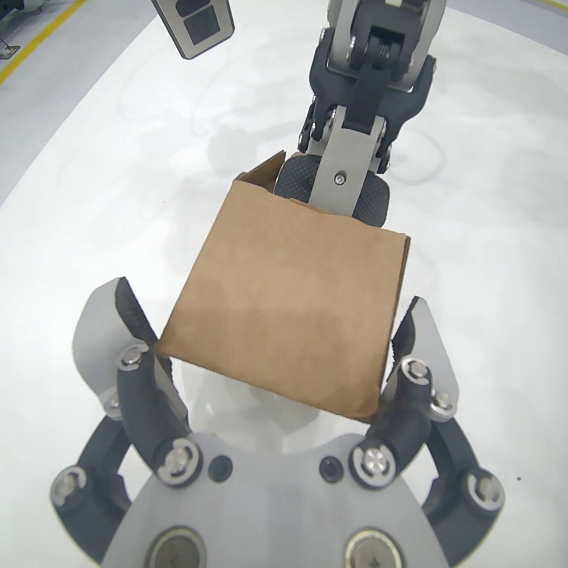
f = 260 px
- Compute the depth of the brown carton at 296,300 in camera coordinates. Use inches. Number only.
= 3.9
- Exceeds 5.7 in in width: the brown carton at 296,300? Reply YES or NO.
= NO
